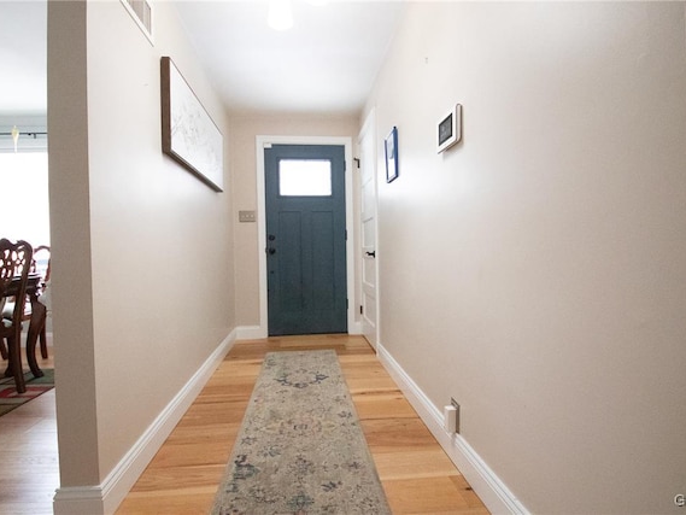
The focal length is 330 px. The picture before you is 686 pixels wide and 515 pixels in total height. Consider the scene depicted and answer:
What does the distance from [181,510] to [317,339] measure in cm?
229

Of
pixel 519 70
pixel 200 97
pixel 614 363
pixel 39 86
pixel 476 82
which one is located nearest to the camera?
pixel 614 363

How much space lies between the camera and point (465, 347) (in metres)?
1.26

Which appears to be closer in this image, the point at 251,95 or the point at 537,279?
the point at 537,279

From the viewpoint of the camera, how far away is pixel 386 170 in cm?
238

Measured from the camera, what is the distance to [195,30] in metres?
2.08

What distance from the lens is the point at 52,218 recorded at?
1.00 m

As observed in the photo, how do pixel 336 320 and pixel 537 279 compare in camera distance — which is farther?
pixel 336 320

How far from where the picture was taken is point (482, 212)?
1124mm

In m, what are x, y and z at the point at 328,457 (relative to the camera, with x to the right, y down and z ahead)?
(-0.07, 0.86, 1.40)

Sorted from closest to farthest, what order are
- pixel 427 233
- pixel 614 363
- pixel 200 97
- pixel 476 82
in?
pixel 614 363, pixel 476 82, pixel 427 233, pixel 200 97

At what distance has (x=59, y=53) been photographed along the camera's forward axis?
3.25 ft

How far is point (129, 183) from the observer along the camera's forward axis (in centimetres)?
127

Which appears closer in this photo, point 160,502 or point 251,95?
point 160,502

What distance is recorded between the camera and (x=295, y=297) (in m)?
3.54

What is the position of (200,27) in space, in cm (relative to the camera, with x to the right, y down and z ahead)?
(-91, -147, 205)

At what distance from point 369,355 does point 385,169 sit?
158 cm

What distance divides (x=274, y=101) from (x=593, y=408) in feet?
10.7

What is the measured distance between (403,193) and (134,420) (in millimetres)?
1753

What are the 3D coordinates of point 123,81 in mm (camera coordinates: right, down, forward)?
(-850, -680, 1230)

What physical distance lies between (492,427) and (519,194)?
2.48ft

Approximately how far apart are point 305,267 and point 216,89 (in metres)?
1.87

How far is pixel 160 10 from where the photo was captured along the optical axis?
1.65 m
